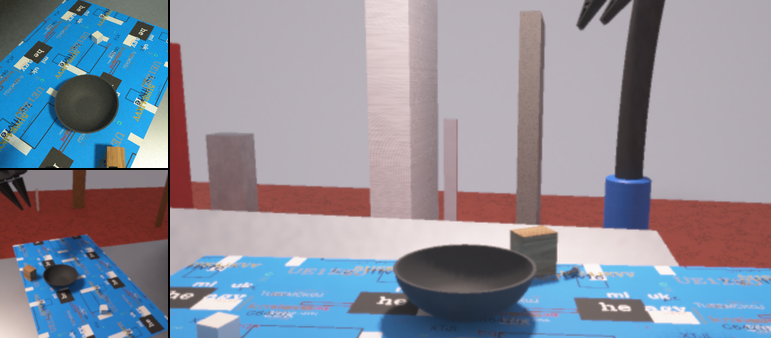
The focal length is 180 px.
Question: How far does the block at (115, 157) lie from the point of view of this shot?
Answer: I'd say 305 millimeters.

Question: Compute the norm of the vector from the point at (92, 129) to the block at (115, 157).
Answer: About 72 millimeters apart.

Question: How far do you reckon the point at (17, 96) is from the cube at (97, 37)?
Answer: About 254 millimeters, straight-line.

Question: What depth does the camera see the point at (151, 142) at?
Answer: The point at (151, 142) sits about 360 millimeters away.

